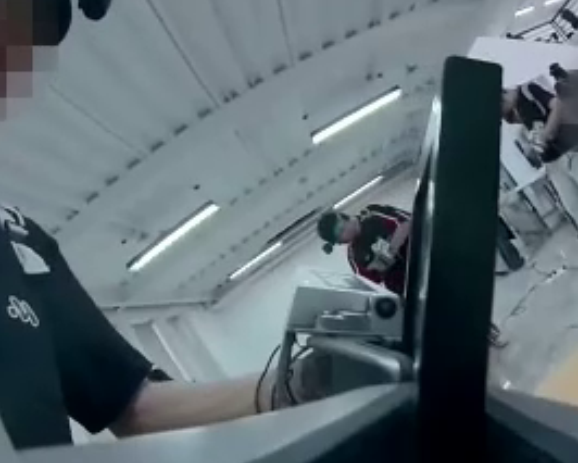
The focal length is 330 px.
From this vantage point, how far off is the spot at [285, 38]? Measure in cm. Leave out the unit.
244.4
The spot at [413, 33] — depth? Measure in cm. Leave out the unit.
291.2
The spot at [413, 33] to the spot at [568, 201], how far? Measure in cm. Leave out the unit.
232.2
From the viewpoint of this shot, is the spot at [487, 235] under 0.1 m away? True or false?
True.
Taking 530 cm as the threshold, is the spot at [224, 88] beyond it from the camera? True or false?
False.
